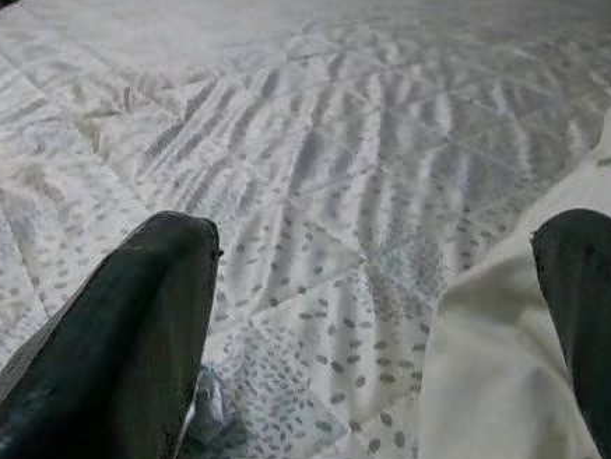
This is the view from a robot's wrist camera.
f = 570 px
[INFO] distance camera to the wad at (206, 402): 29 centimetres
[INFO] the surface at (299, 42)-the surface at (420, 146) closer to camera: The surface at (420, 146)
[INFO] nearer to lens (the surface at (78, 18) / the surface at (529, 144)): The surface at (529, 144)
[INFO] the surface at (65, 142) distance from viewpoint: 58 centimetres
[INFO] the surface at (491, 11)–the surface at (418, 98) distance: 41 centimetres
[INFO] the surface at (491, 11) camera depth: 93 centimetres
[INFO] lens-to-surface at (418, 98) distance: 65 centimetres
